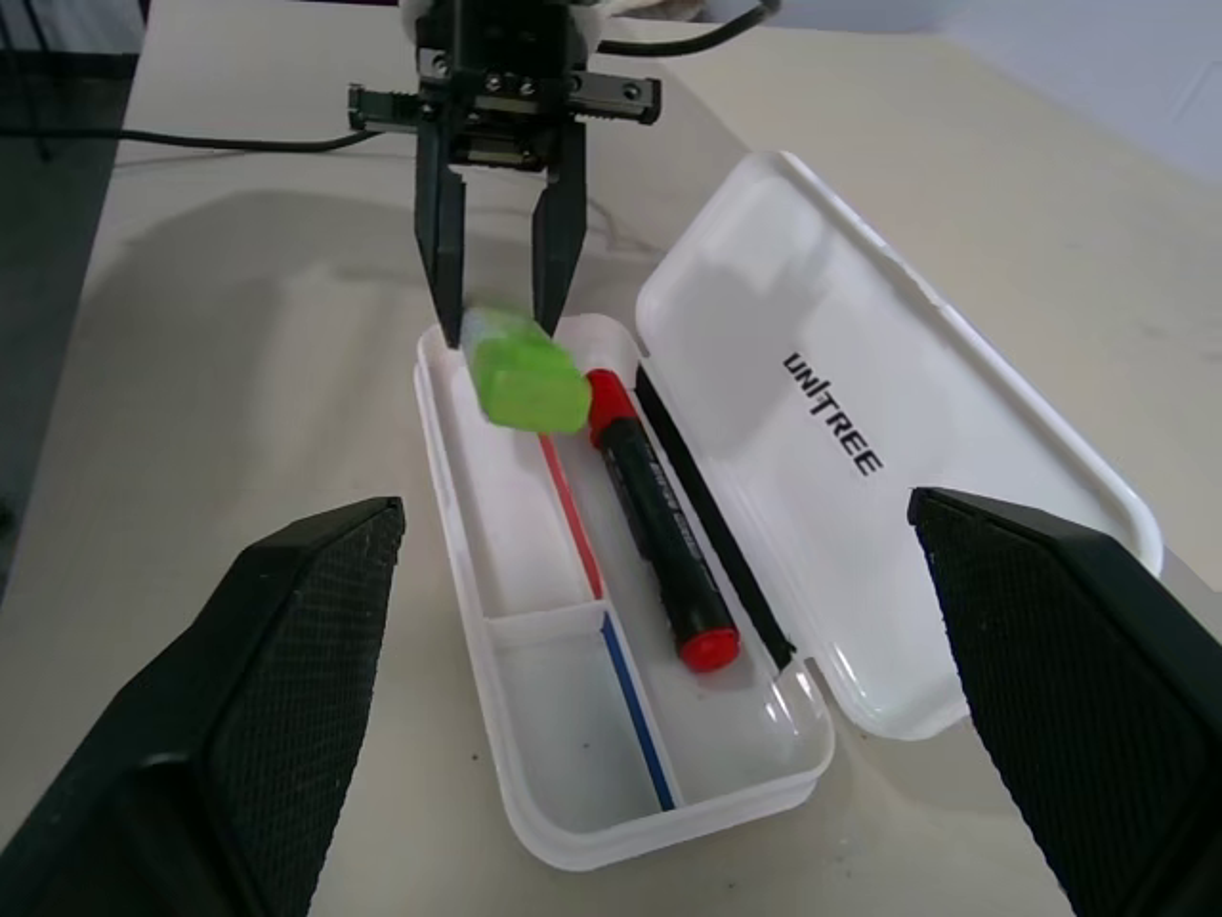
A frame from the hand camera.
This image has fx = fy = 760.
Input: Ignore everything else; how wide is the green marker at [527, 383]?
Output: 1.4 in.
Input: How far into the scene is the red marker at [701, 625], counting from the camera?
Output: 8.4 in.
